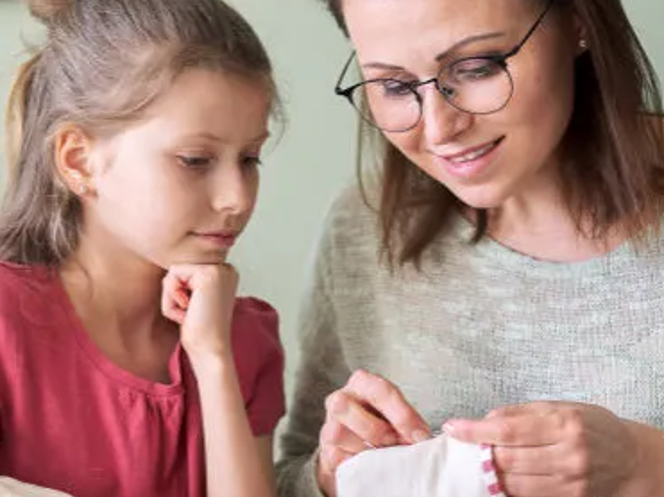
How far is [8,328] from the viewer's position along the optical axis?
1230 mm

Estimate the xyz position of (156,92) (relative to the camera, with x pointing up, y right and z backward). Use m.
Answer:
(0.15, -0.17, -1.26)

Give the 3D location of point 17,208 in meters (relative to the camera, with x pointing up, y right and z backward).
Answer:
(0.04, -0.32, -1.35)

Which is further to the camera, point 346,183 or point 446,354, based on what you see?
point 346,183

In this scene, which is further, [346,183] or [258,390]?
[346,183]

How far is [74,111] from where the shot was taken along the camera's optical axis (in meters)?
1.31

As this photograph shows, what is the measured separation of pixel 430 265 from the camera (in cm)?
142

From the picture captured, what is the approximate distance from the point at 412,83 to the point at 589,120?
263mm

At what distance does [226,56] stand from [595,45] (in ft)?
1.15

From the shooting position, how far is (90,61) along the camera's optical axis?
130 centimetres

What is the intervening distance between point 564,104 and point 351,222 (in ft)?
0.96

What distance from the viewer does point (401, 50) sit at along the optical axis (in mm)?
1200

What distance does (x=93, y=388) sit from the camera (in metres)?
1.27

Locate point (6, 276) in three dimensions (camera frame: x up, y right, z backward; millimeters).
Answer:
(-27, -310, -1263)

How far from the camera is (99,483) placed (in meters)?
1.25

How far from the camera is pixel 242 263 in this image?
1745 millimetres

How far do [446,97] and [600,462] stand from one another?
369 millimetres

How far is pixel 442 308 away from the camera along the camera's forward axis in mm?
1396

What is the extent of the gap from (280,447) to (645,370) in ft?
1.41

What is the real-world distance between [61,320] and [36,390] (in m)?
0.08
